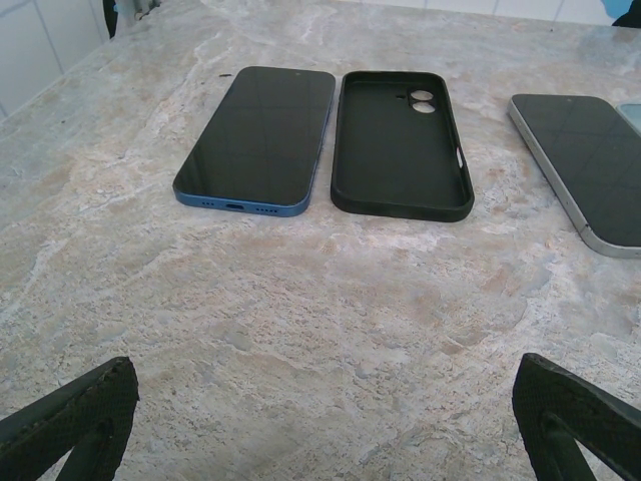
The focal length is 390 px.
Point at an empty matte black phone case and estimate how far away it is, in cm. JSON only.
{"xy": [401, 143], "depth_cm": 23.7}
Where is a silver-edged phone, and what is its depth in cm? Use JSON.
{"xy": [586, 165], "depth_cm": 22.4}
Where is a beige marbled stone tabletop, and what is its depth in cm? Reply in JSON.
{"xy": [301, 302], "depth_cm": 16.3}
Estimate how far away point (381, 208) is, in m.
0.20
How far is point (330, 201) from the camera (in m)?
0.21
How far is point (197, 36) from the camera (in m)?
0.36
